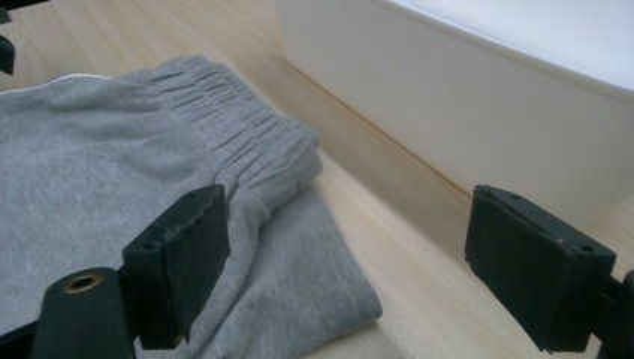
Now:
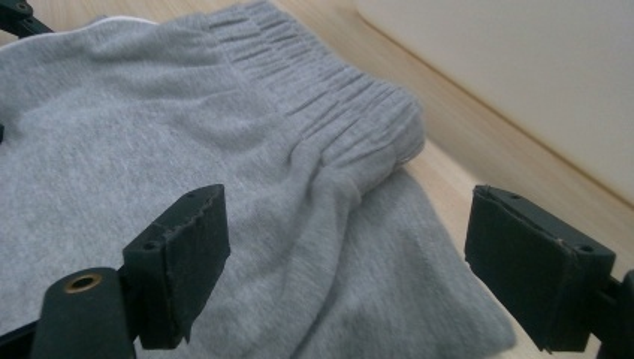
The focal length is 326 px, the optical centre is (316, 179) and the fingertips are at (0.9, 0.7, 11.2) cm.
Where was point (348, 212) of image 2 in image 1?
[259, 223]
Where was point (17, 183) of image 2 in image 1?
out of view
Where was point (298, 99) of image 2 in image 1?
[222, 137]
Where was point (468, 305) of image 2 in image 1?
[349, 287]
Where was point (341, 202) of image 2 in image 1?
[250, 215]
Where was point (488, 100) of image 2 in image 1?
[382, 129]
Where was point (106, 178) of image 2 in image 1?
[62, 209]
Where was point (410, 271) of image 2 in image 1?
[306, 265]
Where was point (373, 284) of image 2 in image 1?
[273, 276]
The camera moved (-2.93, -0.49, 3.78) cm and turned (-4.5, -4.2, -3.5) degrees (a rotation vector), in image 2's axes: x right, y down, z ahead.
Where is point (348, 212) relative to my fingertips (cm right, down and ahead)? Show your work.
Match in image 1: (259, 223)
Lens distortion: small
With the camera's turn undone = (259, 223) rotated by (4.5, 4.2, 3.5) degrees = (282, 194)
Parallax in x = 282 - 348 = -66 px
Pixels from centre = 282 - 316 = -34 px
Depth = (focal length * move right - pixels from centre * move ahead) / parallax = (326 * (-2.93) - (-34) * 3.78) / (-66) = (-955.18 - (-128.52)) / (-66) = -826.66 / (-66) = 12.5 cm
Right of the camera = (x - centre x) * depth / focal length = (348 - 316) * 12.5 / 326 = 1.2 cm
Down from the camera = (y - centre y) * depth / focal length = (212 - 179) * 12.5 / 326 = 1.3 cm
Offset = (right, down, depth) - fingertips = (1.2, 1.3, 12.5) - (0.9, 0.7, 11.2) = (0.3, 0.6, 1.3) cm
Between the fingers? maybe
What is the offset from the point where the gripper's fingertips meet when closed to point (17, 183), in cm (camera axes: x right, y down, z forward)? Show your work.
Match in image 1: out of view, so can't triangulate
Estimated depth ≈ 13.7 cm
Right of the camera = (x - centre x) * depth / focal length = (17 - 316) * 13.7 / 326 = -12.6 cm
Down from the camera = (y - centre y) * depth / focal length = (183 - 179) * 13.7 / 326 = 0.2 cm
Offset = (right, down, depth) - fingertips = (-12.6, 0.2, 13.7) - (0.9, 0.7, 11.2) = (-13.5, -0.5, 2.5) cm
Between the fingers? no
